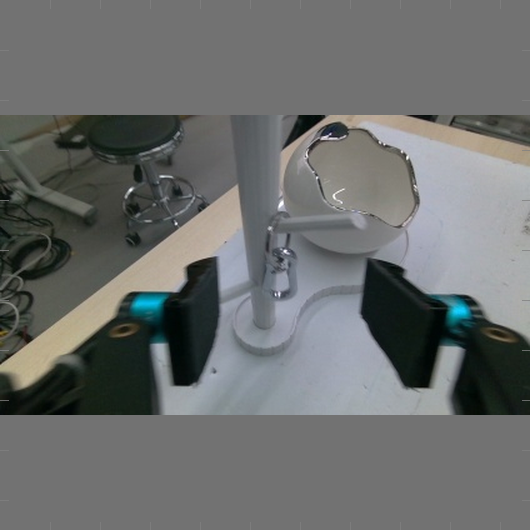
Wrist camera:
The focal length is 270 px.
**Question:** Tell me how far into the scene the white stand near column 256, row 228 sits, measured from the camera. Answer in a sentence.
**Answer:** It's 0.143 m away.

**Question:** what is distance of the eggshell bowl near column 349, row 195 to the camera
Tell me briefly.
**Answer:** 0.295 m.

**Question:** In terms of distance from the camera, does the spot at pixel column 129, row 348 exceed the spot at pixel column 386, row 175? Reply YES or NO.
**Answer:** NO

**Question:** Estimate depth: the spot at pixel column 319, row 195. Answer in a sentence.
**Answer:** It's 0.220 m away.

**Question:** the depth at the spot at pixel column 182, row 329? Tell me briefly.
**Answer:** 0.077 m, roughly.

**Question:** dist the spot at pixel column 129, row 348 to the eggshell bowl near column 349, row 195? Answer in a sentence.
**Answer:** It comes to 0.281 m.

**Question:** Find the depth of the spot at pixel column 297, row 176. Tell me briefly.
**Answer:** Approximately 0.234 m.

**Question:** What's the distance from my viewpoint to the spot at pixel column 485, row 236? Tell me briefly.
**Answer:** Around 0.337 m.

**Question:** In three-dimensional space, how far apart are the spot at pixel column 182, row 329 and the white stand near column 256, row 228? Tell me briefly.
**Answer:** 0.079 m or so.

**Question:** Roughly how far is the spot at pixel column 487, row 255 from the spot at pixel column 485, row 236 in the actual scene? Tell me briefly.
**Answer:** Roughly 0.035 m.

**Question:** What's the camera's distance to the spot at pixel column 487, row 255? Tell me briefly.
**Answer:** 0.317 m from the camera.

